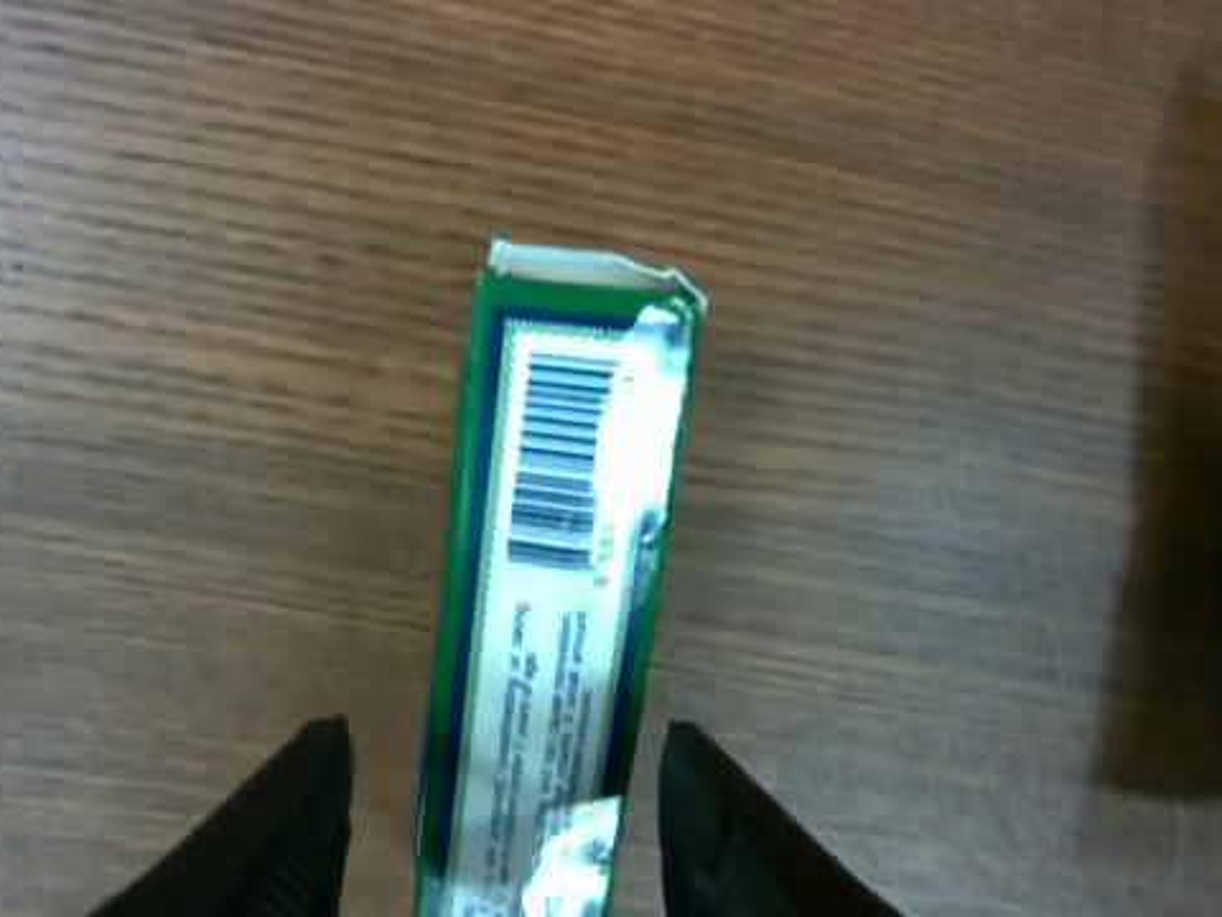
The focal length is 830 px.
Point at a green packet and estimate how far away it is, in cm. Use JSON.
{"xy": [581, 345], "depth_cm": 8.6}
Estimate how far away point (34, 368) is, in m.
0.116
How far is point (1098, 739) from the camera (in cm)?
14.0
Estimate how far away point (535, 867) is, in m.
0.094
